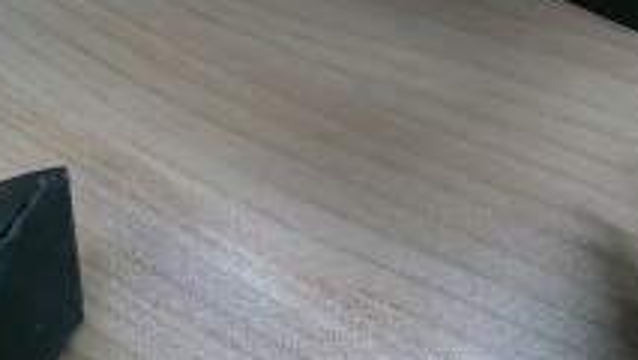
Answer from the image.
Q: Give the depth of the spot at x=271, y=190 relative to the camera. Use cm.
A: Somewhere near 10.8 cm.
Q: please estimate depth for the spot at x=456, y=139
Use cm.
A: Roughly 11.2 cm.
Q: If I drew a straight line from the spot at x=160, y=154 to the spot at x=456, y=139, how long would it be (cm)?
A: It's about 5.1 cm.
